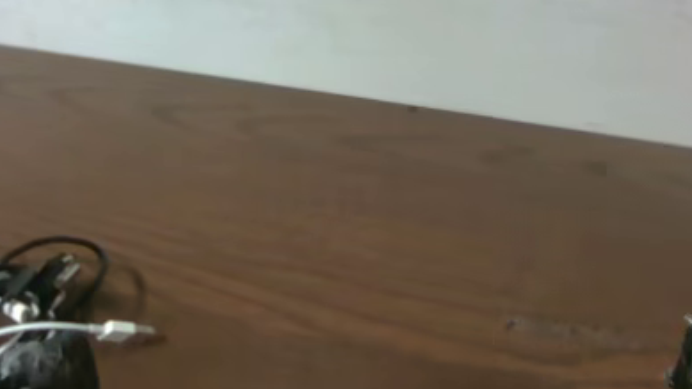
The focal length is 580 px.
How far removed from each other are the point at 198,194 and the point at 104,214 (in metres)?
0.067

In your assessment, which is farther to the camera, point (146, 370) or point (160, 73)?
point (160, 73)

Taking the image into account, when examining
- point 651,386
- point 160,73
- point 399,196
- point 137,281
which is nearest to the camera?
point 651,386

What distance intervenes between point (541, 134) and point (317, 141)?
224mm

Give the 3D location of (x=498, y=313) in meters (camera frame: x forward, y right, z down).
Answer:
(0.350, 0.094, 0.073)

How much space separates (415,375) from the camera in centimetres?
30.9

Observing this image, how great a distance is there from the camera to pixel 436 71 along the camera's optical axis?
587mm

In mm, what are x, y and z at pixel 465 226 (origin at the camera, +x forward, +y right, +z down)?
(426, 89, 24)

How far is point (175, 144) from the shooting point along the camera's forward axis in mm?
516

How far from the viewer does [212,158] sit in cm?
49.7

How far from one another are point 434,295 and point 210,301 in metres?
0.137

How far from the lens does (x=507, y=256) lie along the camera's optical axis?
1.300 feet

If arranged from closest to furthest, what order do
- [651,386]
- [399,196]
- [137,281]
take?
[651,386], [137,281], [399,196]

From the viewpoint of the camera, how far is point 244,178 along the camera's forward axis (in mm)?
471

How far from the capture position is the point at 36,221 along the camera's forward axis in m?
0.411

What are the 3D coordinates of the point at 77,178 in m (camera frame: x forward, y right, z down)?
(0.461, -0.210, -0.013)

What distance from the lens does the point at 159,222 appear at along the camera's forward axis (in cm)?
41.6

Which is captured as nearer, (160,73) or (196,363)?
(196,363)

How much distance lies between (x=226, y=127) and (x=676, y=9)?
0.426m

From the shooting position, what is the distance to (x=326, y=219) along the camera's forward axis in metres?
0.426

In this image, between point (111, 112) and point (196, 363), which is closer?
point (196, 363)

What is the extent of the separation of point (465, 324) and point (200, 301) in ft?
0.521

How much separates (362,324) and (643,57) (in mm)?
390
